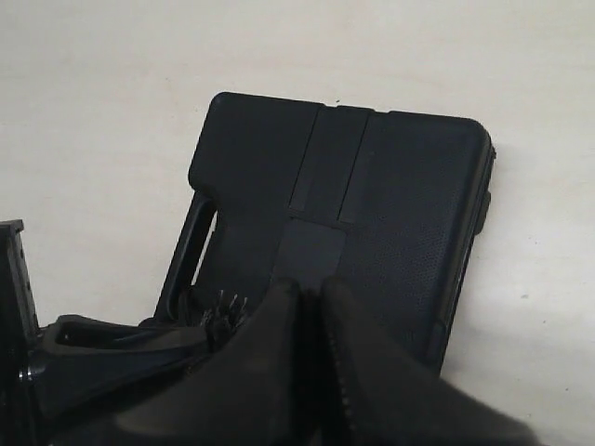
> Give a pixel on the case, and its distance along the optical axis in centimeters. Answer "None" if you can't see it.
[390, 186], 28 centimetres
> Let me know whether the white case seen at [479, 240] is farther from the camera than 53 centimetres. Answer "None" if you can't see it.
None
